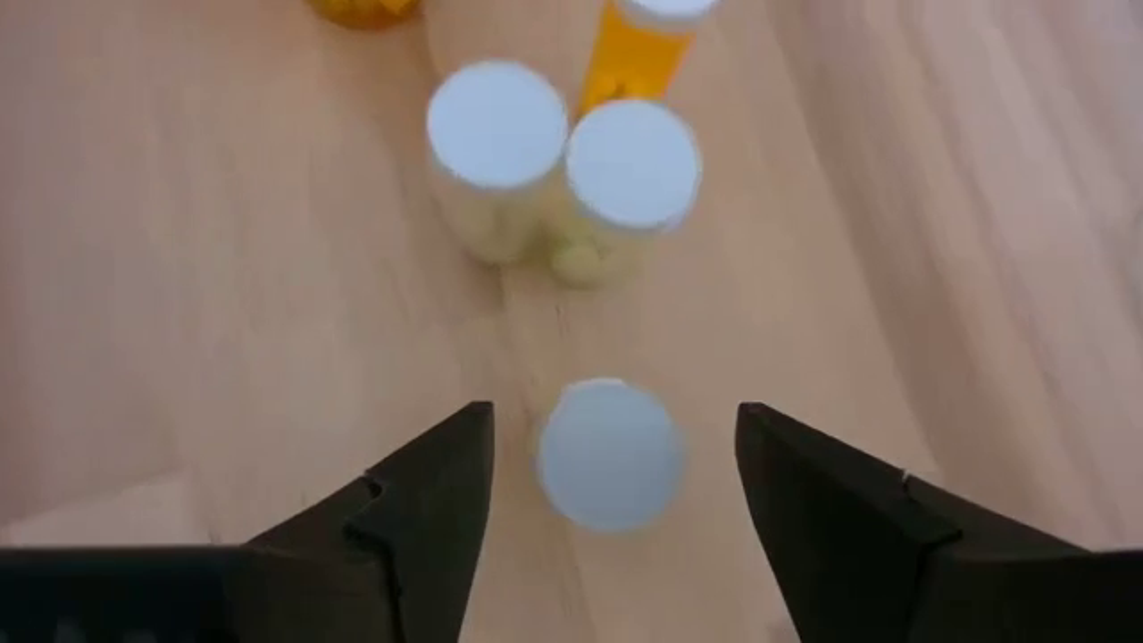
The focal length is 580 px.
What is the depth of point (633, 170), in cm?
11.2
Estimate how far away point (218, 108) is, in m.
0.17
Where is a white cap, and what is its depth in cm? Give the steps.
Pixel: (497, 113)
Edges: (427, 125), (567, 125)
Apparent size = 567 - 427 = 140 px
Actual size ~ 2.6 cm
Depth = focal length * actual size / apparent size = 580 * 2.6 / 140 = 10.8 cm
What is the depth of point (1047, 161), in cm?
19.9
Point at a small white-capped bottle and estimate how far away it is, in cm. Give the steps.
Pixel: (613, 452)
Edges: (577, 524), (644, 391)
Apparent size = sqrt((644 - 577)**2 + (524 - 391)**2) = 149 px
Actual size ~ 2.6 cm
Depth = focal length * actual size / apparent size = 580 * 2.6 / 149 = 10.1 cm
